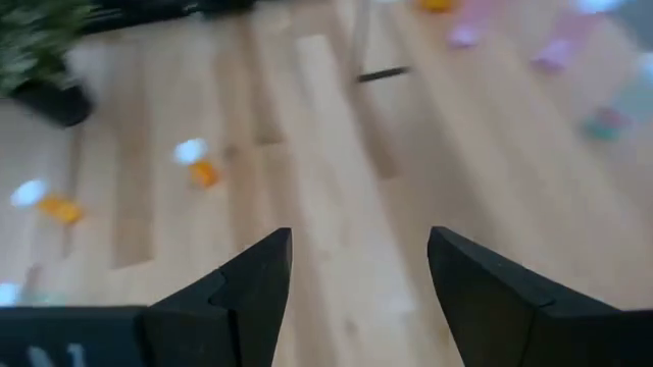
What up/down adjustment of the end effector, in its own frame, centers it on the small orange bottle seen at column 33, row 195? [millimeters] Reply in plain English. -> The TCP, moving up or down in the tool frame to center on the small orange bottle seen at column 33, row 195, needs to go 69 millimetres down.
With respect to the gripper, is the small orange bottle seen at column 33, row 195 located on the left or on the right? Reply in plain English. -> In this image, the small orange bottle seen at column 33, row 195 sits on the gripper's left.
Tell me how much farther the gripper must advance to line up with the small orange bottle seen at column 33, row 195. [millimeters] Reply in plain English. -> The gripper's remaining advance to be level with the small orange bottle seen at column 33, row 195 is 205 millimetres.
